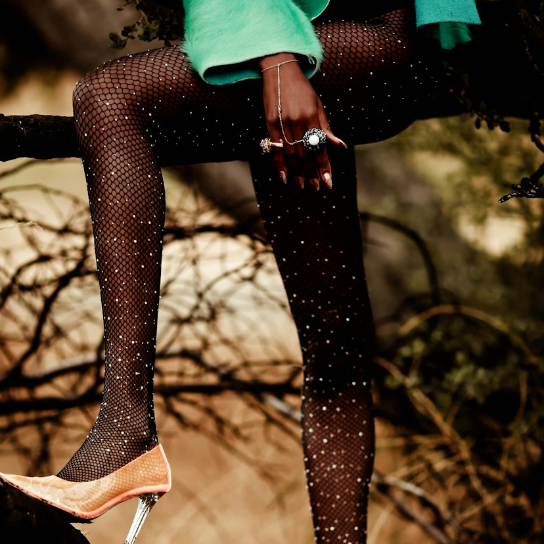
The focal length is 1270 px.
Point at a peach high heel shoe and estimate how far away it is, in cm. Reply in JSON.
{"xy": [104, 491], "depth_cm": 172.7}
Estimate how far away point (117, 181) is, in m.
1.742
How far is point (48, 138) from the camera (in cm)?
197.5
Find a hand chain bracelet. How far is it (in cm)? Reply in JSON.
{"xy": [310, 135], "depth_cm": 172.9}
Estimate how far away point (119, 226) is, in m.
1.753
